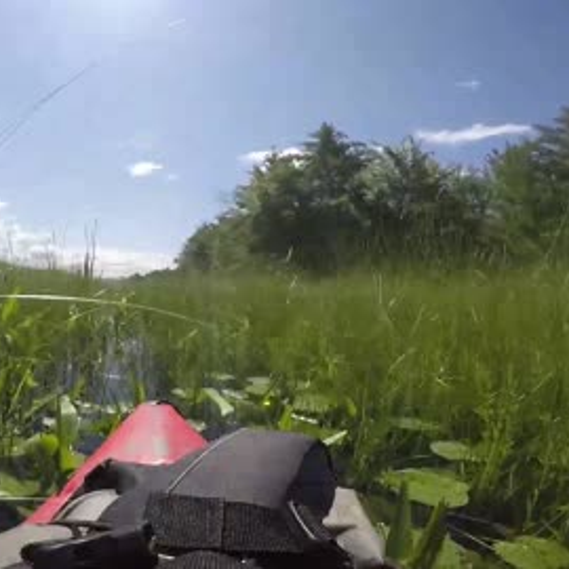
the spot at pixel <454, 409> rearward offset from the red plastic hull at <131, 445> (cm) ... 74
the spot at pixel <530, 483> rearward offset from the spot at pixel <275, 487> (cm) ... 87
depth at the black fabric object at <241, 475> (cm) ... 103
